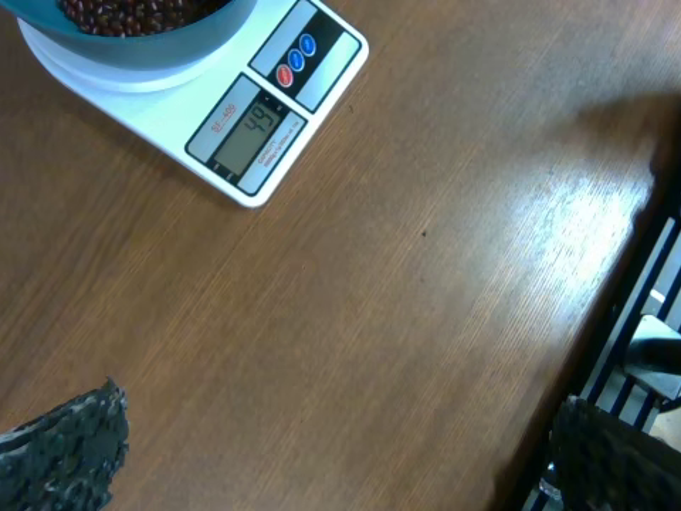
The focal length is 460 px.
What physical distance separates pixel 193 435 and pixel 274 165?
0.615 feet

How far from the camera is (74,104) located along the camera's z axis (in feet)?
1.05

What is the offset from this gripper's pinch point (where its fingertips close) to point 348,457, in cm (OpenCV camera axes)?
(0.5, 10.5, 21.9)

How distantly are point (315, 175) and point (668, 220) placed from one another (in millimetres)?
276

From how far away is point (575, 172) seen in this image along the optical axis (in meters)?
0.36

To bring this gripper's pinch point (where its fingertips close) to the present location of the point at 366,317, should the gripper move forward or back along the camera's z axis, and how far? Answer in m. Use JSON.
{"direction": "forward", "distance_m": 0.232}

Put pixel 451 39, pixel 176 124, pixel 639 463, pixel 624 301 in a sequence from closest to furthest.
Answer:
pixel 639 463 → pixel 176 124 → pixel 624 301 → pixel 451 39

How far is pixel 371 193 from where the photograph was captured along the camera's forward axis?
1.112 feet

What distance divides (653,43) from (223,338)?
0.43 metres

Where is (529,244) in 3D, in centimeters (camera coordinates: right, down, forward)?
(14.6, -0.8, 35.2)

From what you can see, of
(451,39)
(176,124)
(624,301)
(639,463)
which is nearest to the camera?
(639,463)

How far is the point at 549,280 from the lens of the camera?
0.35 meters

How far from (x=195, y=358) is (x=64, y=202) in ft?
0.45

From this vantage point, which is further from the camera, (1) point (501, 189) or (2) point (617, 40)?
(2) point (617, 40)

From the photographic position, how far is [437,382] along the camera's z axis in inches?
12.95

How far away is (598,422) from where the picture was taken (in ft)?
0.28

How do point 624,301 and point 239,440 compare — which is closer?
point 239,440

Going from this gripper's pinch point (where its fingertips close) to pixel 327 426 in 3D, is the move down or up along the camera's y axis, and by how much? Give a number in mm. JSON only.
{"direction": "down", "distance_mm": 83}

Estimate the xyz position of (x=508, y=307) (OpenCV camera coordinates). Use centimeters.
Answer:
(12.6, 3.9, 34.3)

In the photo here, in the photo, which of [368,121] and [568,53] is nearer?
[368,121]

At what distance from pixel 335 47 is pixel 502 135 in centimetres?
14.5

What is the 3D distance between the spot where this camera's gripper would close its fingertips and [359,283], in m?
0.24

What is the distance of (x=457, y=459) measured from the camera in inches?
12.77

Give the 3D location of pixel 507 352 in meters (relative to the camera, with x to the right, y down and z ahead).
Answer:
(0.124, 0.072, 0.339)

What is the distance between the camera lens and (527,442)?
33.3 cm

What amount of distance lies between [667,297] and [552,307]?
3.40 inches

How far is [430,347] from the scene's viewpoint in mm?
331
